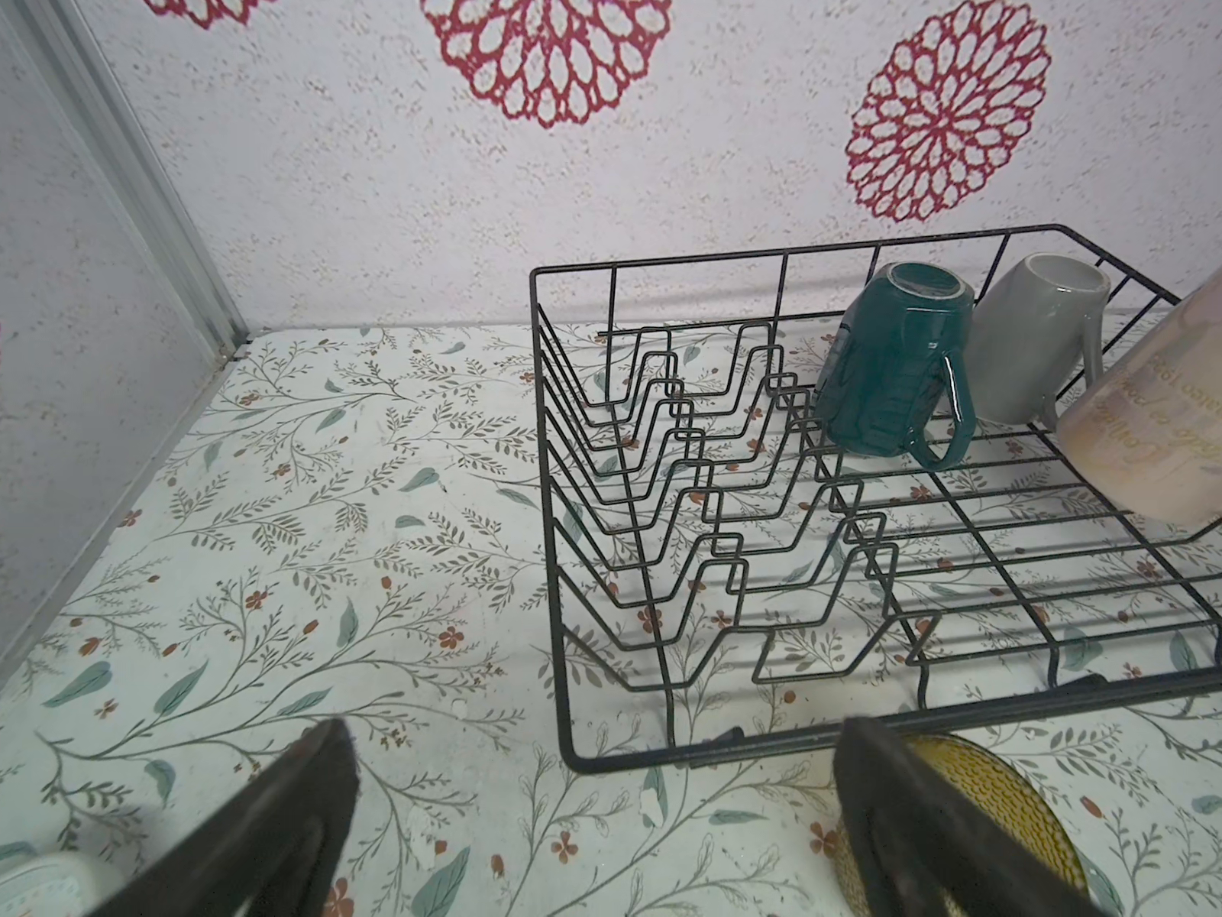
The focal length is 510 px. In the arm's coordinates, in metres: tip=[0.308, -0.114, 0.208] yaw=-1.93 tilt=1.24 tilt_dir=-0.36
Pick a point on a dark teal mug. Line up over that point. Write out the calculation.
Dark teal mug: pixel (892, 364)
Where the gripper would land: (608, 891)
Offset right in the picture ≈ 0.188 m
Offset up in the picture ≈ 0.245 m
Picture right, in the arm's axes = (cos(yaw), sin(yaw)) = (cos(-1.93), sin(-1.93)) = (-0.352, -0.936)
Picture up, in the arm's axes = (-sin(yaw), cos(yaw)) = (0.936, -0.352)
Move = offset right * picture right + offset up * picture up = 0.188 * (-0.352, -0.936) + 0.245 * (0.936, -0.352) = (0.163, -0.262) m
Target = tip + move = (0.308, -0.114) + (0.163, -0.262) = (0.471, -0.376) m
Length of the move = sqrt(0.163^2 + (-0.262)^2) = 0.309 m
Lined up before the move (within 0.02 m)? 0.309 >= 0.02, so no
